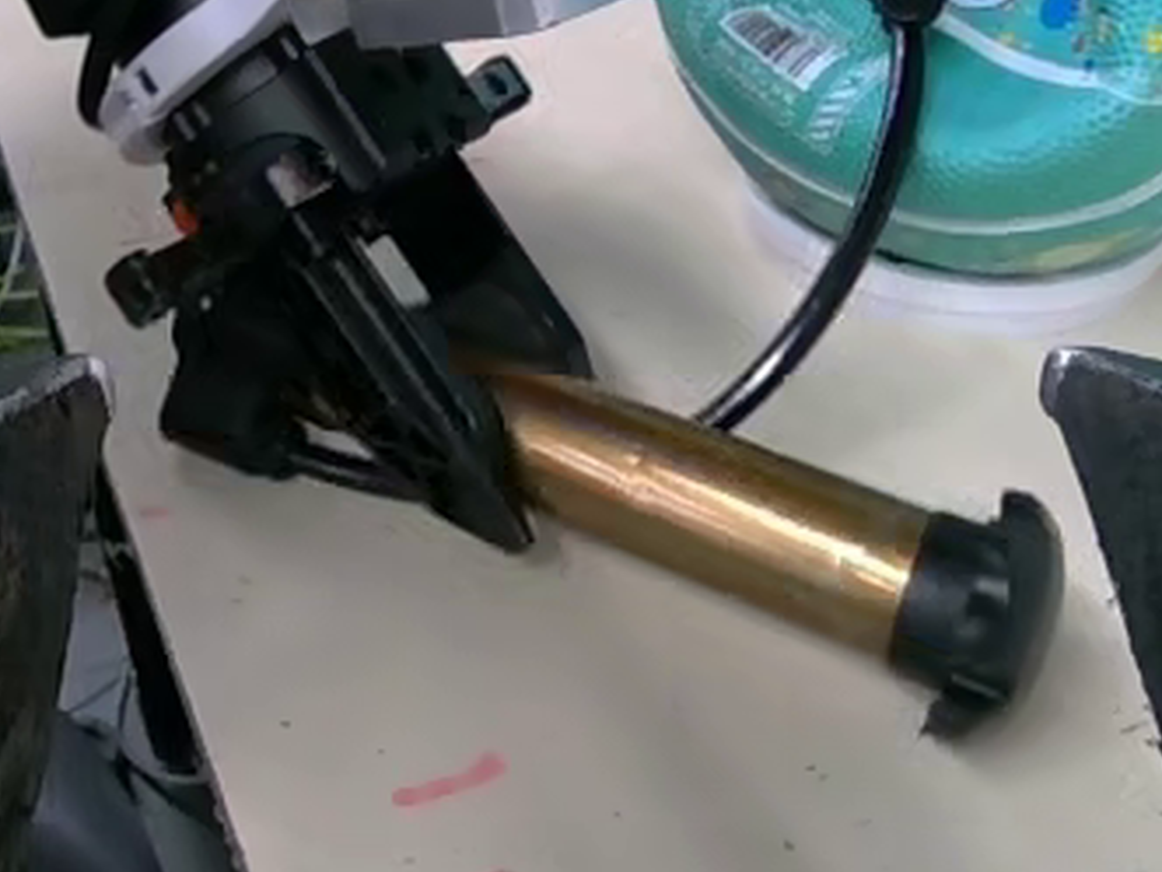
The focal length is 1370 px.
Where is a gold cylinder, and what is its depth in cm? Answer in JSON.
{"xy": [684, 495], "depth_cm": 25.8}
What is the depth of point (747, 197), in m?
0.394
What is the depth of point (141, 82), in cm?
25.8
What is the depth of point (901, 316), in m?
0.345
